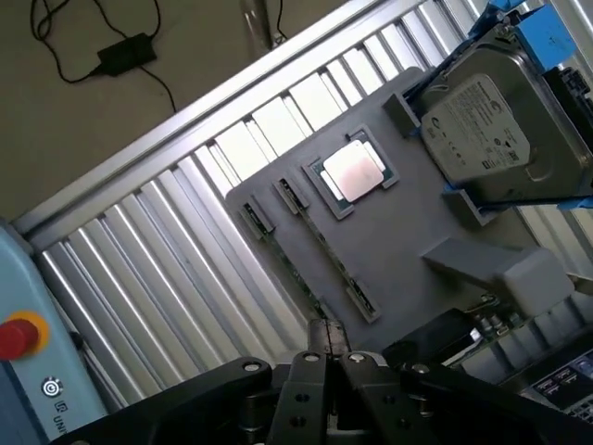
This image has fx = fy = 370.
the ram at <325, 248> distance to camera:
321 millimetres
camera-to-boxy silver hard drive at <481, 131> distance:
231 millimetres
range the ram at <325, 248> to the boxy silver hard drive at <481, 131>:
152 millimetres
the square silver processor chip at <351, 171> depth:
306 millimetres
farthest of the spot at <135, 102> and the spot at <552, 370>:
The spot at <135, 102>
